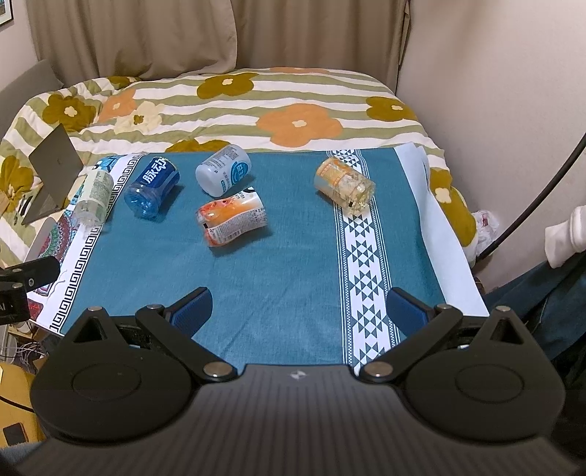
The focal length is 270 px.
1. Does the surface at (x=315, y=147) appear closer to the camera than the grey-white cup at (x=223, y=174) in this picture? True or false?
false
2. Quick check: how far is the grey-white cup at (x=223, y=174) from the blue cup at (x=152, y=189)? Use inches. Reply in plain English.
I'd say 4.5in.
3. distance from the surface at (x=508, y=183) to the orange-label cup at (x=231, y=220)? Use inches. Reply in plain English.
Just about 31.4in.
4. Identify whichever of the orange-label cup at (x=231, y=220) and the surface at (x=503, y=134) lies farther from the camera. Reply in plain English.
The surface at (x=503, y=134) is more distant.
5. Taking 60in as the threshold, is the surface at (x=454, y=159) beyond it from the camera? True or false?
false
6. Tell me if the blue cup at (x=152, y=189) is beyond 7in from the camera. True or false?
true
